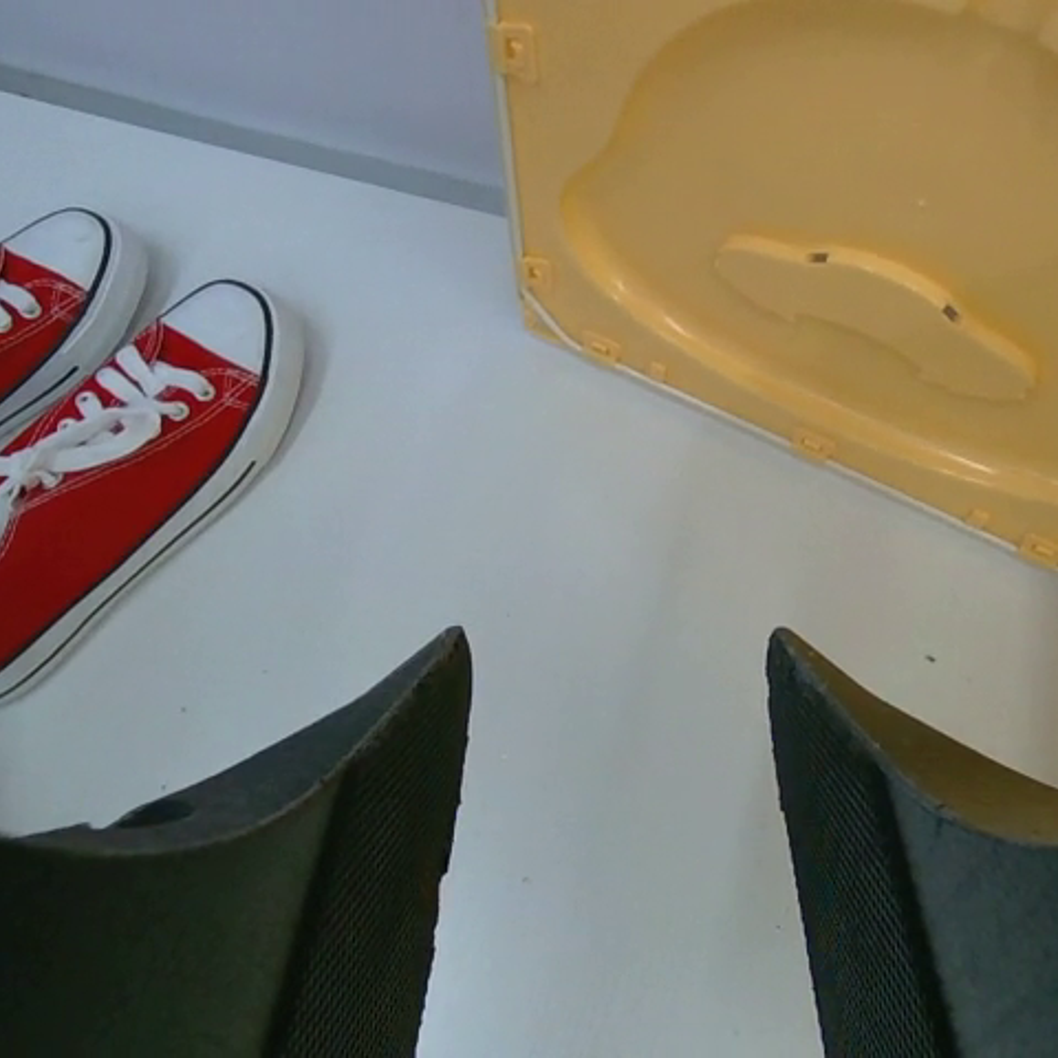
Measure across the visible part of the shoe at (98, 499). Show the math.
True size ~ 8.4 cm
Opposite edges: (31, 426), (156, 562)
Size in the image = sqrt((156 - 31)**2 + (562 - 426)**2) = 185 px
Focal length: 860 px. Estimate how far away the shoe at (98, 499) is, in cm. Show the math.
Distance from the camera = focal length * true size / size in the image = 860 * 8.4 / 185 = 39.0 cm
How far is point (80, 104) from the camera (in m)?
0.570
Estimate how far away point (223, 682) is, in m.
0.405
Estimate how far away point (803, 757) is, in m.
0.118
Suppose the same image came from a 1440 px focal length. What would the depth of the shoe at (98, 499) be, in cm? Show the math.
Distance from the camera = focal length * true size / size in the image = 1440 * 8.4 / 185 = 65.4 cm
